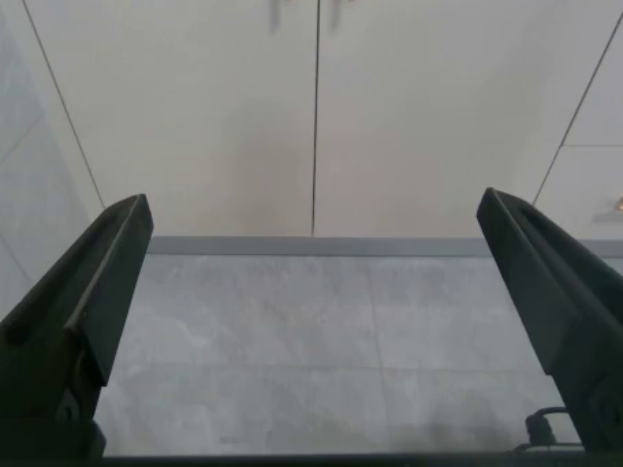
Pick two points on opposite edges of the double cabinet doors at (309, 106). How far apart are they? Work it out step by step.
Actual span: about 81.9 cm
Opposite edges: (67, 106), (575, 106)
Span in the image = 575 - 67 = 508 px
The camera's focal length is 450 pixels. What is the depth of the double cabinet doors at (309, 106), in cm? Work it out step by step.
Distance from the camera = focal length * actual span / span in the image = 450 * 81.9 / 508 = 72.5 cm
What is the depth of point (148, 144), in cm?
77.6
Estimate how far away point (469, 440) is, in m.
0.743
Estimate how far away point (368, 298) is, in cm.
95.9
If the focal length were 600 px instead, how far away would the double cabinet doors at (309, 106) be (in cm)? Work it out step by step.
Distance from the camera = focal length * actual span / span in the image = 600 * 81.9 / 508 = 96.7 cm
